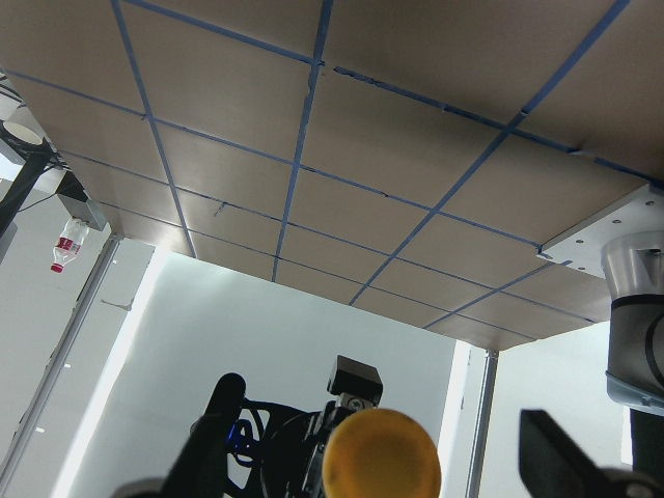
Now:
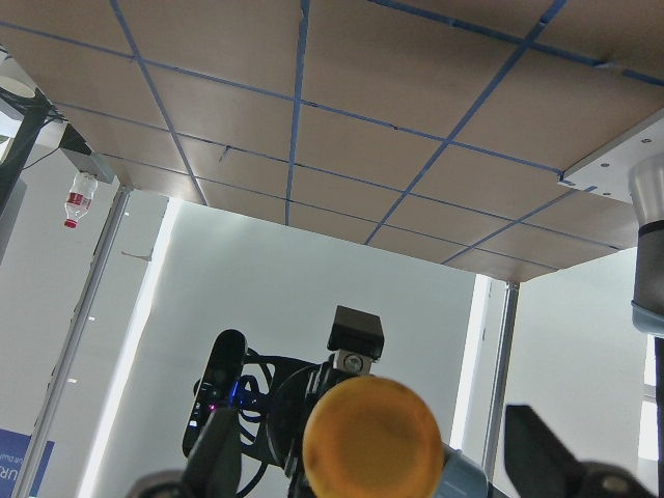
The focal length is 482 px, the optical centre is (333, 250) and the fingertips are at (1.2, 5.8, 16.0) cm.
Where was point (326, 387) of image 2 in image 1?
[336, 422]
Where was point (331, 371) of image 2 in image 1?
[338, 410]
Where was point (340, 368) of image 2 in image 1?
[346, 408]
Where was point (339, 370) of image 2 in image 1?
[346, 409]
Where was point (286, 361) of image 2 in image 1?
[281, 409]
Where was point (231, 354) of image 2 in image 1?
[232, 397]
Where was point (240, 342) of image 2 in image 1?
[240, 386]
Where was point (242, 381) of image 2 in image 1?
[238, 425]
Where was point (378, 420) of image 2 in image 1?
[389, 445]
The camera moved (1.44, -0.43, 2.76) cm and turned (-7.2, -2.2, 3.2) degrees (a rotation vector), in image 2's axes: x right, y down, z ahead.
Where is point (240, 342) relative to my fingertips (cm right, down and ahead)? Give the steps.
In image 1: (240, 386)
Lens distortion: small
With the camera's turn undone = (240, 386) rotated by (7.2, 2.2, -3.2) degrees = (267, 326)
Parallax in x = 267 - 240 = 27 px
Pixels from centre = 267 - 333 = -66 px
Depth = (focal length * move right - pixels from centre * move ahead) / parallax = (482 * 1.44 - (-66) * 2.76) / 27 = (694.08 - (-182.16)) / 27 = 876.24 / 27 = 32.5 cm
Right of the camera = (x - centre x) * depth / focal length = (240 - 333) * 32.5 / 482 = -6.3 cm
Down from the camera = (y - centre y) * depth / focal length = (342 - 250) * 32.5 / 482 = 6.2 cm
From the fingertips = (right, down, depth) - fingertips = (-6.3, 6.2, 32.5) - (1.2, 5.8, 16.0) = (-7.5, 0.4, 16.5) cm
If I closed now, would that point be between the fingertips? no
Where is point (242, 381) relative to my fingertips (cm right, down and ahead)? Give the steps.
In image 1: (238, 425)
Lens distortion: small
With the camera's turn undone = (238, 425) rotated by (7.2, 2.2, -3.2) degrees = (268, 362)
Parallax in x = 268 - 242 = 26 px
Pixels from centre = 268 - 333 = -65 px
Depth = (focal length * move right - pixels from centre * move ahead) / parallax = (482 * 1.44 - (-65) * 2.76) / 26 = (694.08 - (-179.4)) / 26 = 873.48 / 26 = 33.6 cm
Right of the camera = (x - centre x) * depth / focal length = (242 - 333) * 33.6 / 482 = -6.3 cm
Down from the camera = (y - centre y) * depth / focal length = (381 - 250) * 33.6 / 482 = 9.1 cm
From the fingertips = (right, down, depth) - fingertips = (-6.3, 9.1, 33.6) - (1.2, 5.8, 16.0) = (-7.5, 3.3, 17.6) cm
If I closed now, would that point be between the fingertips? no
